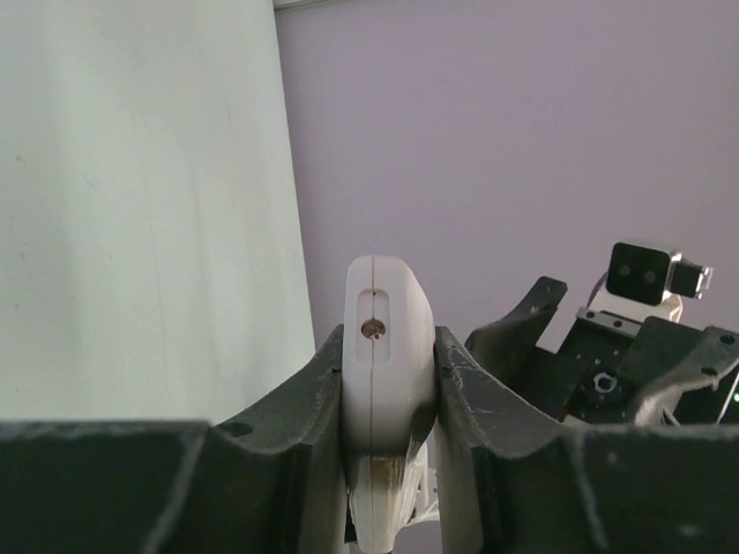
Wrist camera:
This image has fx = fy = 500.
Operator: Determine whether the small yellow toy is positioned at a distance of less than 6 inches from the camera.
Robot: I can't answer that: there isn't a small yellow toy in the photo.
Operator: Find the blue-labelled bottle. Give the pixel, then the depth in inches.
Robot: I don't see the blue-labelled bottle anywhere in the frame.
Operator: Between the slim white plastic remote control and the surface at (619, 156), which is nearer the lens?
Robot: The slim white plastic remote control.
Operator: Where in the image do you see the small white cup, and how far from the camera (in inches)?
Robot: No small white cup in view, so I can't say.
